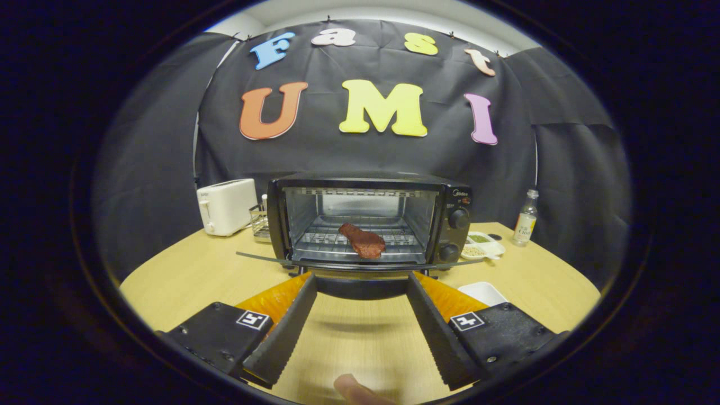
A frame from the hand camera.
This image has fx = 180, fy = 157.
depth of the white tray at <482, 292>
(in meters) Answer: ~0.218 meters
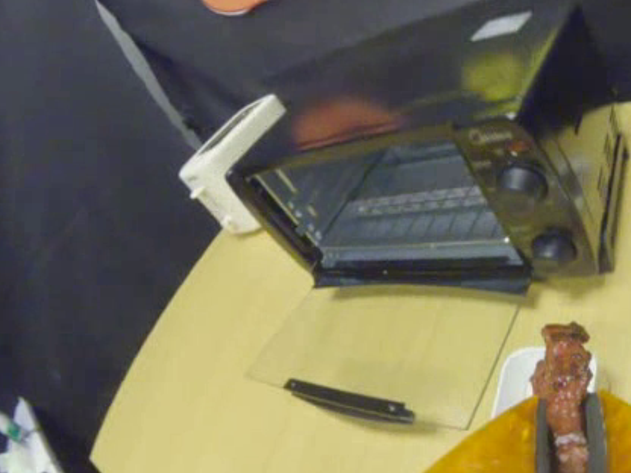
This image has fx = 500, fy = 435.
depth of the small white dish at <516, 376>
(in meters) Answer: ~0.319 meters
